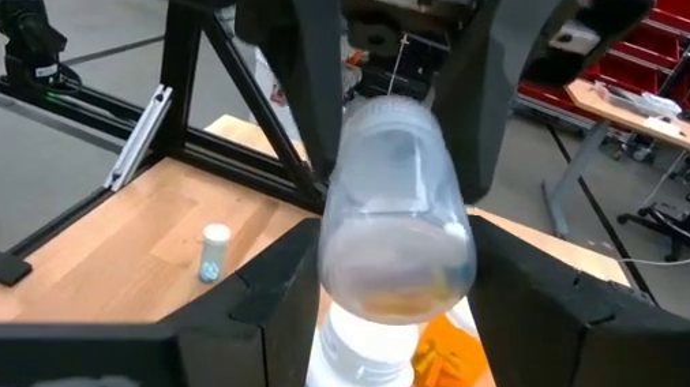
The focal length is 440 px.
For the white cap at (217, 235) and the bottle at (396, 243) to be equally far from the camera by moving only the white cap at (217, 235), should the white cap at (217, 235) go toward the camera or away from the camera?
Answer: toward the camera
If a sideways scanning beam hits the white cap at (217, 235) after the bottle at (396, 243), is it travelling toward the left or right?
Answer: left
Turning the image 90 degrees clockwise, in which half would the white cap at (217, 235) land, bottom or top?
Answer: top
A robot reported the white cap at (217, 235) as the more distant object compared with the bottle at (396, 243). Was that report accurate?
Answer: yes
